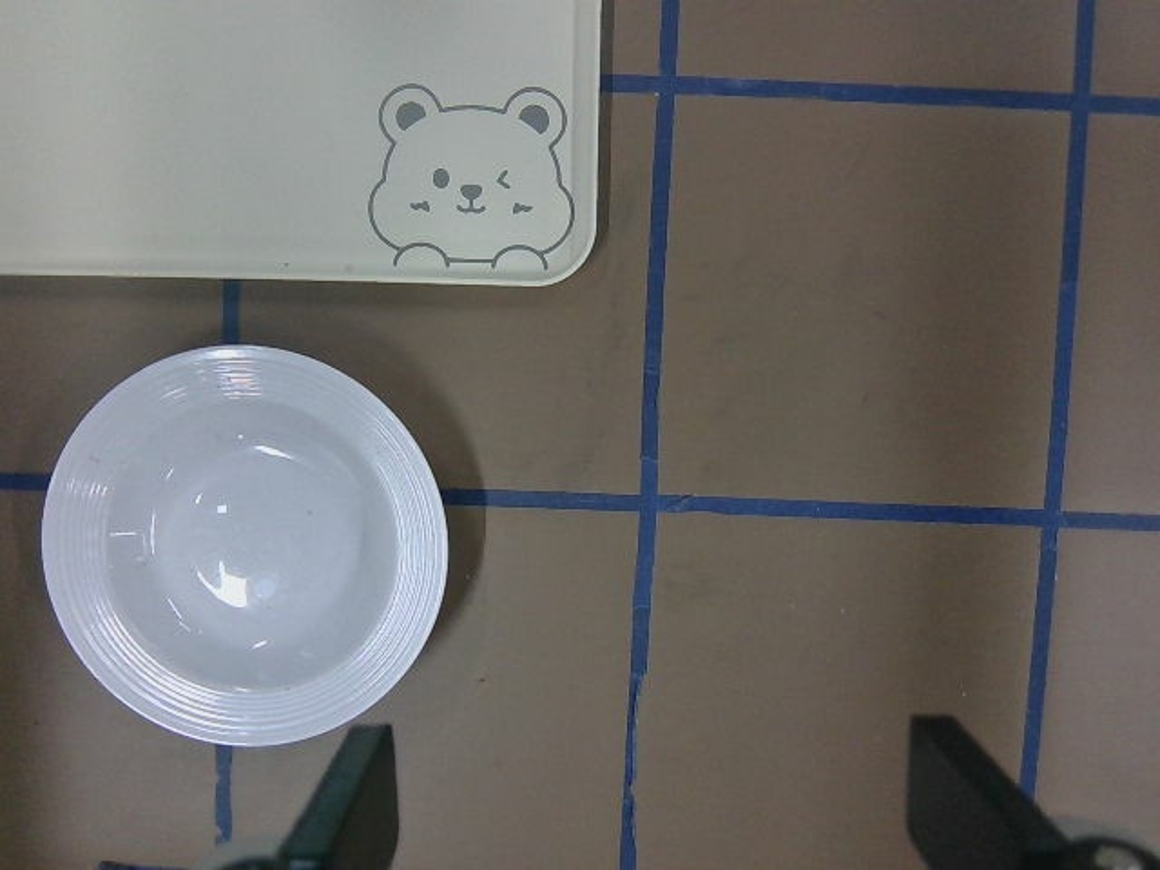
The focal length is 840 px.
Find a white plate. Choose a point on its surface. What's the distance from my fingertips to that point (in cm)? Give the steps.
Where the fingertips would meet: at (647, 744), depth ≈ 16.0 cm
White plate: at (247, 530), depth ≈ 48.8 cm
Forward = object depth − fingertip depth = 48.8 − 16.0 = 32.8 cm
Right of the fingertips ≈ -21.1 cm
Down from the fingertips ≈ -0.1 cm
Total distance = √(forward² + right² + down²) = √(32.8² + (-21.1)² + (-0.1)²) = 39.0 cm
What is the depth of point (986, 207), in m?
0.48
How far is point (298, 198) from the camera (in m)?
0.48
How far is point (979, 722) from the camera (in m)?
0.51
